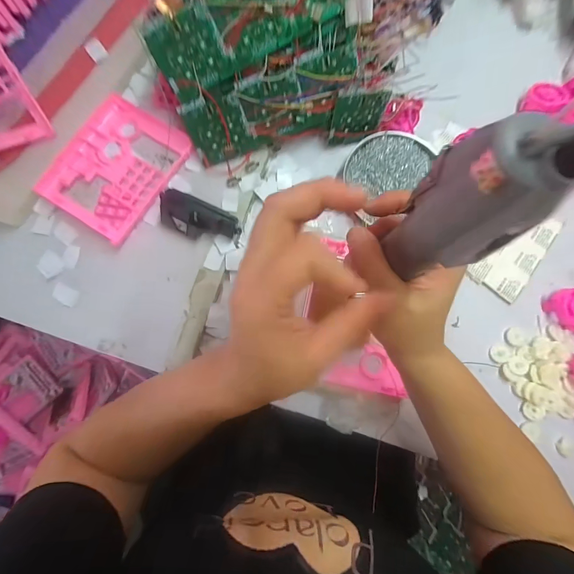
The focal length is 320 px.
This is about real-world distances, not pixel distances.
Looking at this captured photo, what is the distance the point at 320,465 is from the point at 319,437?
0.106 ft

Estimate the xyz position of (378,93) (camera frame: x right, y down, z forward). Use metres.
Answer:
(0.111, -0.234, 0.376)

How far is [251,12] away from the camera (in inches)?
12.57

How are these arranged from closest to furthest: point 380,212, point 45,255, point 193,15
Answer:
point 380,212 < point 193,15 < point 45,255

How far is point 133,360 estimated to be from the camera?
0.38 m

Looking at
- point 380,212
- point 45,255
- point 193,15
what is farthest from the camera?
point 45,255

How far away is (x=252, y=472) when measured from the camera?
0.37 meters

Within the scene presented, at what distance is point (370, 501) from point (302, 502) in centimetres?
15.7

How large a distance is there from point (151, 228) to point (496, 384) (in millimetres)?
481

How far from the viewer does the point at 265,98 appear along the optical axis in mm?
369

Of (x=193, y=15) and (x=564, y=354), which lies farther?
(x=564, y=354)

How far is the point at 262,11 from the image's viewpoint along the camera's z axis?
1.045 feet

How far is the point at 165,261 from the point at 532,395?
0.48 meters

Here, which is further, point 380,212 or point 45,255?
point 45,255

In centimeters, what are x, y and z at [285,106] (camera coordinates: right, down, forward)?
(-0.2, -21.7, 37.3)

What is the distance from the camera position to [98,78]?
40.1 centimetres

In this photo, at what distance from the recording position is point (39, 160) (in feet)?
1.26

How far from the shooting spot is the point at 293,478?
15.36 inches

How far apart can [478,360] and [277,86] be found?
16.53 inches

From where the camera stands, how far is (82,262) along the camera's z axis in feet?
1.29

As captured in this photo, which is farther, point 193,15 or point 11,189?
point 11,189

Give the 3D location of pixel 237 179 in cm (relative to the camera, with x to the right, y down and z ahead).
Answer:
(-6.4, -14.0, 40.5)

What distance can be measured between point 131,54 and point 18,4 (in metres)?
0.15
